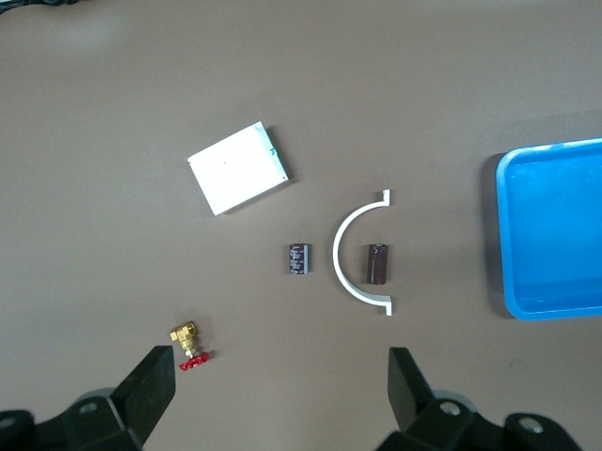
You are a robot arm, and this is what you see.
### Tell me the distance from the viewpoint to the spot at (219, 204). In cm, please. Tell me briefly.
About 56.9 centimetres from the camera.

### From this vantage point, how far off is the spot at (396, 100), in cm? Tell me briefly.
It's roughly 56.7 centimetres from the lens.

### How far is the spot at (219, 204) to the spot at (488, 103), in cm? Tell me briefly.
Somewhere around 44.3 centimetres.

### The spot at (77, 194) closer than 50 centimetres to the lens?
no

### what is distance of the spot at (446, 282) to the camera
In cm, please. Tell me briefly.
Approximately 59.0 centimetres.

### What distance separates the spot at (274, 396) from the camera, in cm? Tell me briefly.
Estimated at 63.6 centimetres.

